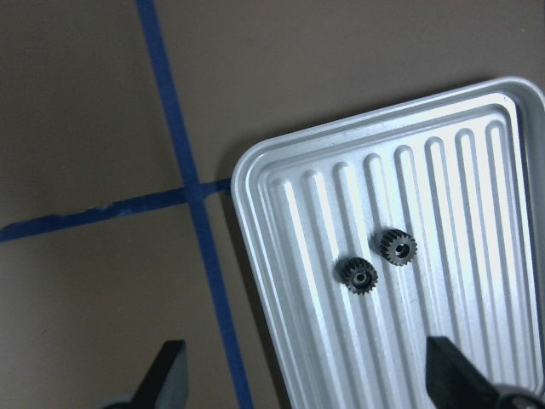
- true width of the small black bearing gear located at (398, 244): 2.2 centimeters
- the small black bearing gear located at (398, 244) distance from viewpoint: 25.2 centimeters
